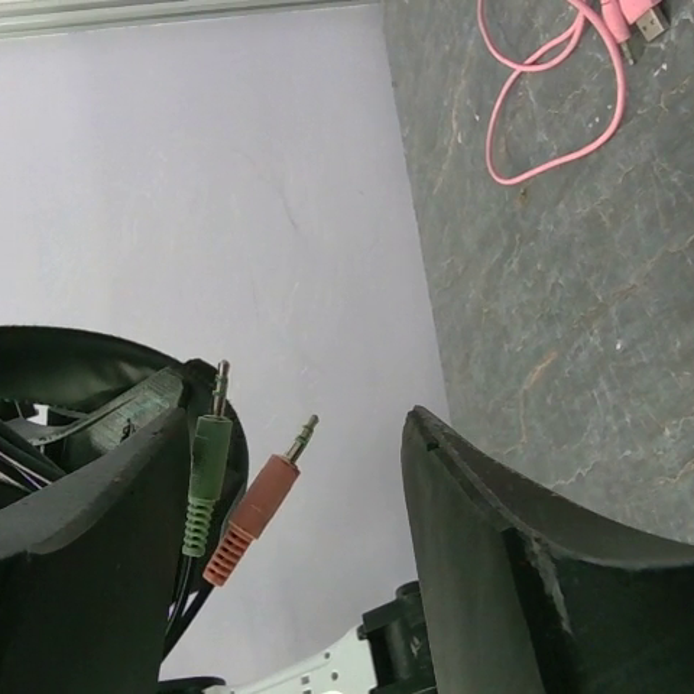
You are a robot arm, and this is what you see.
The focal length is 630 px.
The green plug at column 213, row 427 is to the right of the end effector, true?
No

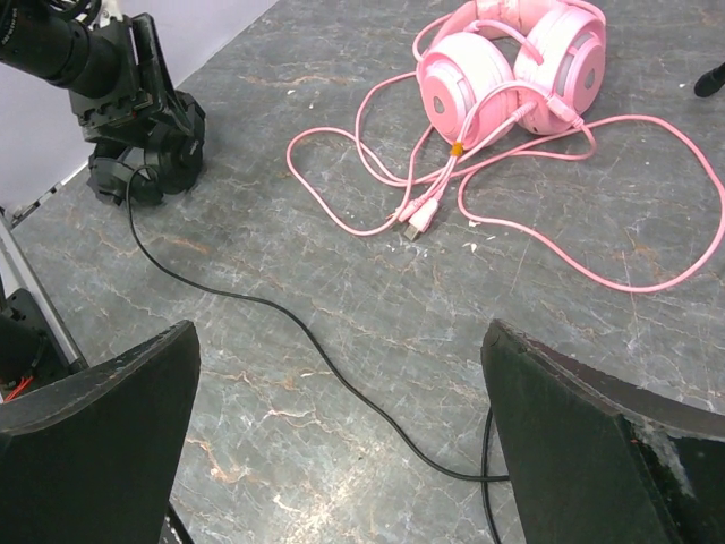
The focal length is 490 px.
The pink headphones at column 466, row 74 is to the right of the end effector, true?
Yes

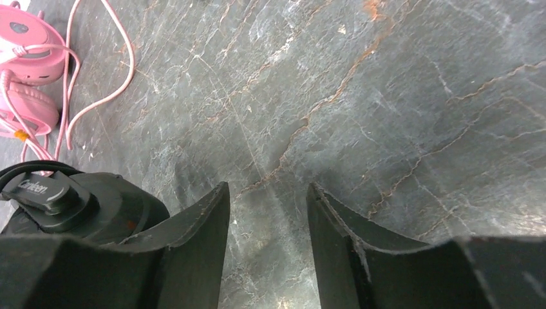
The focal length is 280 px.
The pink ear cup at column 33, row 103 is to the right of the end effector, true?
No

